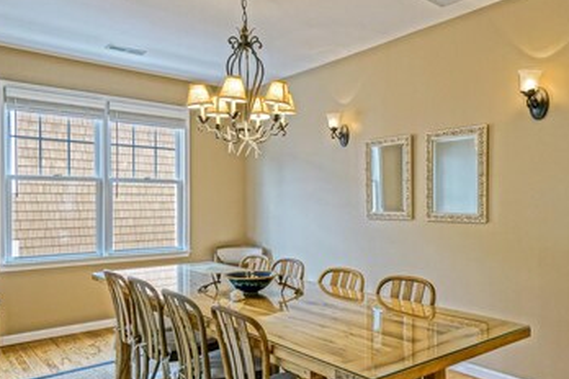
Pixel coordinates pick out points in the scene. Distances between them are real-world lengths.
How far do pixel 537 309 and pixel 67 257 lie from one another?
4.26 m

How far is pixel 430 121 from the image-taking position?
3915mm

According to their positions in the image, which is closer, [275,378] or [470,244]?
[275,378]

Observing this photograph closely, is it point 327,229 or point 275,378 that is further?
point 327,229

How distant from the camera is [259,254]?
5680 millimetres

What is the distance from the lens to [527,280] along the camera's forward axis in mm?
3268

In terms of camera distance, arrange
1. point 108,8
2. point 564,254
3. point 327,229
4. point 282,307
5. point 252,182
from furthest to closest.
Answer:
point 252,182, point 327,229, point 108,8, point 564,254, point 282,307

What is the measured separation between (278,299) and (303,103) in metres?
3.00

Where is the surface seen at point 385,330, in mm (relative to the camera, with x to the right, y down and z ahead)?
(456, 642, 2114)

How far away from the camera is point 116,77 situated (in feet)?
17.0

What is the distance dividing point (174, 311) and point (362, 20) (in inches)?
108

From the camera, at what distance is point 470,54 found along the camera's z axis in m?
3.65

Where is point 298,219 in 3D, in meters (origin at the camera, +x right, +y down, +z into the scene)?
(0.16, 0.35, 5.30)

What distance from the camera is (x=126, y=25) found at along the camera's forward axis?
3.98 m

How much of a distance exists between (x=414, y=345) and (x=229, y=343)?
2.50 ft

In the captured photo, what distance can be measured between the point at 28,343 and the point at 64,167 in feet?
5.71

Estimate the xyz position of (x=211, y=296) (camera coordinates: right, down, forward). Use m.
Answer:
(-0.43, 0.65, 2.84)

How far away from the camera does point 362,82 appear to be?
180 inches

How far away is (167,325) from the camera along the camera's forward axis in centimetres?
325

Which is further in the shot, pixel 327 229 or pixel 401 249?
pixel 327 229

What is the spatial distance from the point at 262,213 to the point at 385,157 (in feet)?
6.65

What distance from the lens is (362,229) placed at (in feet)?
14.8

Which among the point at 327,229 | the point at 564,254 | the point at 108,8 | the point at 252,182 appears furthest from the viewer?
the point at 252,182
